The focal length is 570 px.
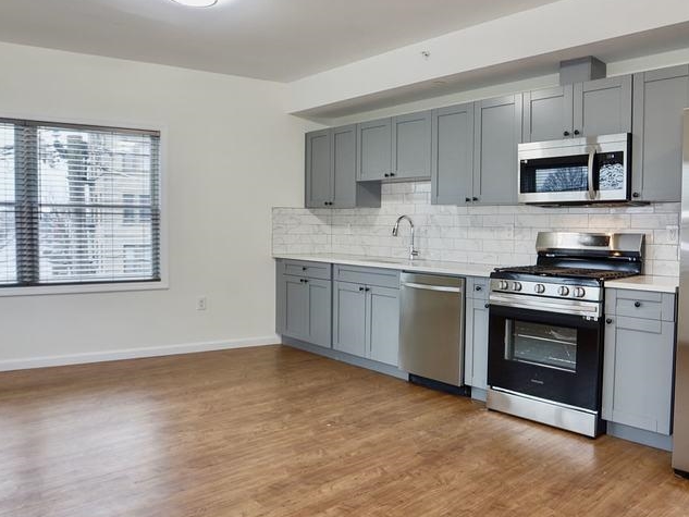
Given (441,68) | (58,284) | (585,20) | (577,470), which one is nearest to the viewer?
(577,470)

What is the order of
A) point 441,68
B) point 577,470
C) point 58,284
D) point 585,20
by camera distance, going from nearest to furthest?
point 577,470 < point 585,20 < point 441,68 < point 58,284

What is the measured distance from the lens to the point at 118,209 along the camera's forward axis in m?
5.32

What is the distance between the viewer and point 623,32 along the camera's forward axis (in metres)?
3.22

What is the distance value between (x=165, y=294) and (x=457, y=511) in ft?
12.5

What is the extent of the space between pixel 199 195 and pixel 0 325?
1.99 m

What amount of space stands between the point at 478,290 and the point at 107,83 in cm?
372

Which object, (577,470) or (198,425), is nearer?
(577,470)

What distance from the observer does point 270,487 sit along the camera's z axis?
276 centimetres

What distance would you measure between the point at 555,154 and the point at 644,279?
3.24 ft

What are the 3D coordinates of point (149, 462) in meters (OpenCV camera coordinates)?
(-1.01, 1.06, 3.06)

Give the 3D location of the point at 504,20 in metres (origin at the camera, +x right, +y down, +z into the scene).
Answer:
(1.11, -1.64, 3.85)

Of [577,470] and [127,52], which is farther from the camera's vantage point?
[127,52]

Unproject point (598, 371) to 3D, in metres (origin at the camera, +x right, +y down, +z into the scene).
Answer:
(1.49, 0.66, 3.28)

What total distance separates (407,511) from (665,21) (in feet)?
9.52

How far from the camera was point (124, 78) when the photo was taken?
525 cm

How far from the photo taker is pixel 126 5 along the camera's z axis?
12.7 ft

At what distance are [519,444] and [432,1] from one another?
2.78m

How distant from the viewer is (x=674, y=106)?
3195 millimetres

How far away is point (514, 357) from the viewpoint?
3719mm

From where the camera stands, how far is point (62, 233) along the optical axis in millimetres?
5114

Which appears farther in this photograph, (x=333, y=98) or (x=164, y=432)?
(x=333, y=98)

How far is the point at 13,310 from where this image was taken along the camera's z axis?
16.2 feet
